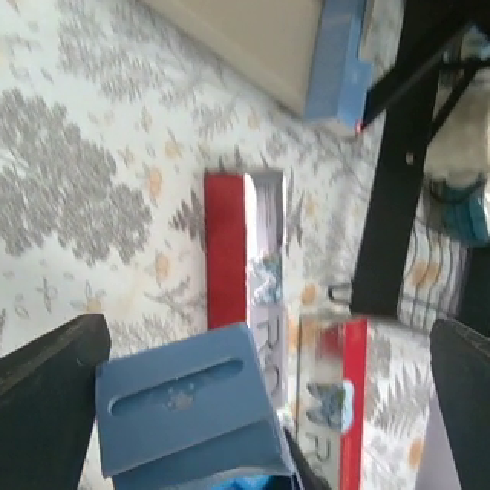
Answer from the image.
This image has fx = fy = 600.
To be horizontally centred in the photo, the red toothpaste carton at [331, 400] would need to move left.
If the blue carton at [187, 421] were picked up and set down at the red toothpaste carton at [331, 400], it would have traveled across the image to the right.
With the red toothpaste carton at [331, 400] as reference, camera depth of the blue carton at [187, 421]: closer.
